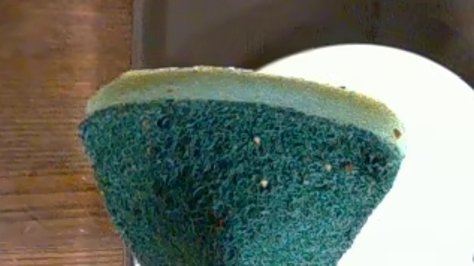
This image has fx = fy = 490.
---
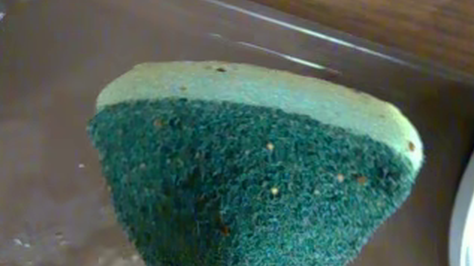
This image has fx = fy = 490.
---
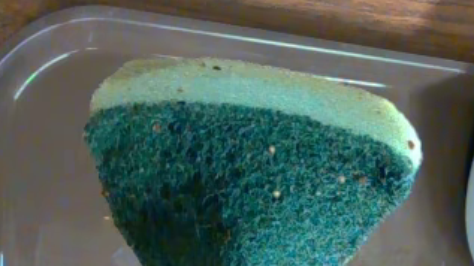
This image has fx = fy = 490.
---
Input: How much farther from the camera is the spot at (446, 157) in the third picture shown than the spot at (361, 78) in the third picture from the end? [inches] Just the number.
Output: 1.9
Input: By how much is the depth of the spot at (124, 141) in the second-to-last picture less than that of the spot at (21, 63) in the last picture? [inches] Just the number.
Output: 3.5
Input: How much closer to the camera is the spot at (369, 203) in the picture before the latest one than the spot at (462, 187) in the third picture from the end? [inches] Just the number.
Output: 6.2
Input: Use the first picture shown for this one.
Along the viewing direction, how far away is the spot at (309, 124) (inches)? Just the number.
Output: 3.2
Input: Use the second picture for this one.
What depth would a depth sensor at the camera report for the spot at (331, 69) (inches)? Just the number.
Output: 9.1
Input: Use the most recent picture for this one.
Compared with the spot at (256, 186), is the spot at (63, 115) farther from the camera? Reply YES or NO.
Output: YES
